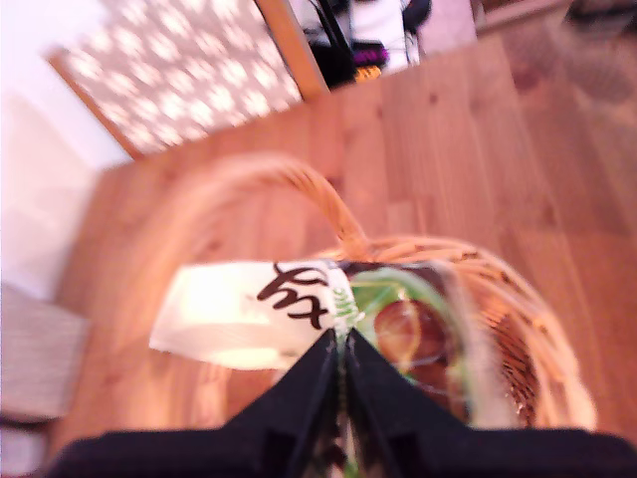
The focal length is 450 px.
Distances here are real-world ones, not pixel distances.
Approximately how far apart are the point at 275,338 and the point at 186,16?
52.1 cm

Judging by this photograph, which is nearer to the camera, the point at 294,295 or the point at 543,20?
the point at 294,295

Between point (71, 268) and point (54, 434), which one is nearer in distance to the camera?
point (54, 434)

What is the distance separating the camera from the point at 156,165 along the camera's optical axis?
680mm

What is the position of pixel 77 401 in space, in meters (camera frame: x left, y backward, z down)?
(0.275, -0.502, 0.174)

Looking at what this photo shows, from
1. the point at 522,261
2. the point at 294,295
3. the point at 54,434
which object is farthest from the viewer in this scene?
the point at 54,434

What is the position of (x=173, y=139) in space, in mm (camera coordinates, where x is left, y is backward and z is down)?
(227, -675, -156)

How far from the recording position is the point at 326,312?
12.5cm

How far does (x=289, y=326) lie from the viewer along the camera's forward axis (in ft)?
0.441

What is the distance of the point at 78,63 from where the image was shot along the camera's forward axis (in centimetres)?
59.4

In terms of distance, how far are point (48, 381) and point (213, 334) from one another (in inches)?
17.62

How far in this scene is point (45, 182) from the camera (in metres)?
0.644

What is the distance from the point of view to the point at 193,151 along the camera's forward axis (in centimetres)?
65.8

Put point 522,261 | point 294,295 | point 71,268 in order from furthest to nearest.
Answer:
point 71,268 > point 522,261 > point 294,295

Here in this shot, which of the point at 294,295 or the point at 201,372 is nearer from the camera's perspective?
the point at 294,295

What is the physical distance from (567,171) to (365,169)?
7.81 inches

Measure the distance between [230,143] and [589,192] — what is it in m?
0.445

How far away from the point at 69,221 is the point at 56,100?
0.619 ft

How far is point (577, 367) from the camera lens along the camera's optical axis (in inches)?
12.67

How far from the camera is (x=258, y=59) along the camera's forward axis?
1.871 ft

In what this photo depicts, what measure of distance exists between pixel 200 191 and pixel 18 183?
0.799 feet

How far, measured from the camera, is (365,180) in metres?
0.494

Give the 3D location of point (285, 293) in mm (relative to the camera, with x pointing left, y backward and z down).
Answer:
(12, -134, 15)
